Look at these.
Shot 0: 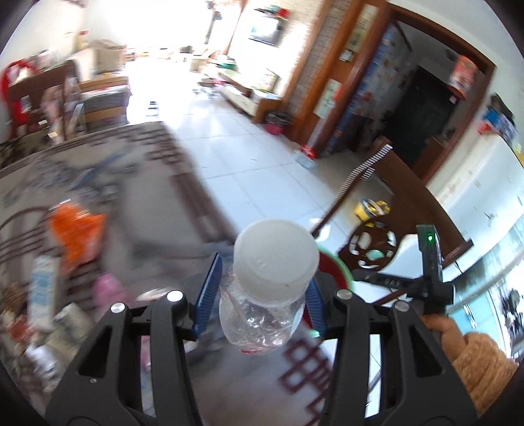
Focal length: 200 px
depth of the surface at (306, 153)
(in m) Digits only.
2.1
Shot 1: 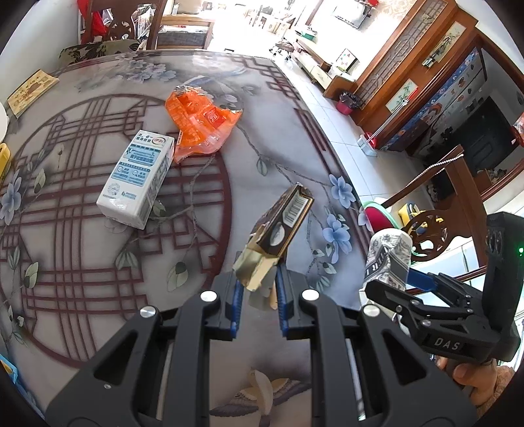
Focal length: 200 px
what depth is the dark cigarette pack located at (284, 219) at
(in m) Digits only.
0.1
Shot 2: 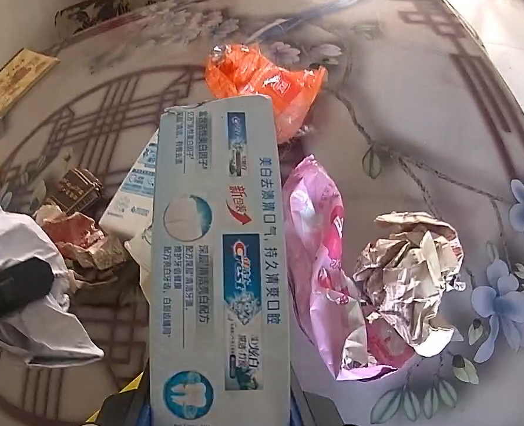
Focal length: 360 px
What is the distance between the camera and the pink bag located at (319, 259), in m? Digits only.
0.2
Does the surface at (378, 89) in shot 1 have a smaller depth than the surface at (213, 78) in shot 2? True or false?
false
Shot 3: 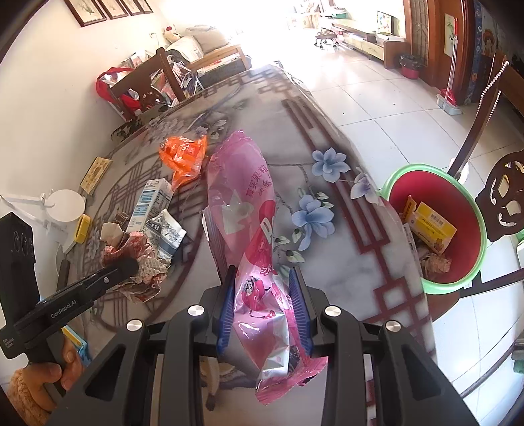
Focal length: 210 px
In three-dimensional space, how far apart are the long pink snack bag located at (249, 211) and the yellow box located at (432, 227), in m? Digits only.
0.5
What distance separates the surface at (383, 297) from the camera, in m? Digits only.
0.2
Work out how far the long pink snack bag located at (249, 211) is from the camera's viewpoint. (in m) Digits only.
0.1
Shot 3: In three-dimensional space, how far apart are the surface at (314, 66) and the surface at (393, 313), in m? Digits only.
2.6
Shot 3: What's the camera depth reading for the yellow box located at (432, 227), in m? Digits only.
0.3
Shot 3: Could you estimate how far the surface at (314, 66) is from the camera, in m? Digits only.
1.9
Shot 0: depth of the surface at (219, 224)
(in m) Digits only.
0.4
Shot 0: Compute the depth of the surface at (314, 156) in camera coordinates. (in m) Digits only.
2.3
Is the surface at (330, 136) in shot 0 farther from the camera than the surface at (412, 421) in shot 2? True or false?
true
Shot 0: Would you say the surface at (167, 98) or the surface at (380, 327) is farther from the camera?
surface at (167, 98)
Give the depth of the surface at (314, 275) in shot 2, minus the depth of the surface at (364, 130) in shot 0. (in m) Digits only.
-2.4
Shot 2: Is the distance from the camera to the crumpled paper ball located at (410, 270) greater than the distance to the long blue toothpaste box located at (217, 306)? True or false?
true
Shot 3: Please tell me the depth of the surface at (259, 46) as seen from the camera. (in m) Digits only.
2.8
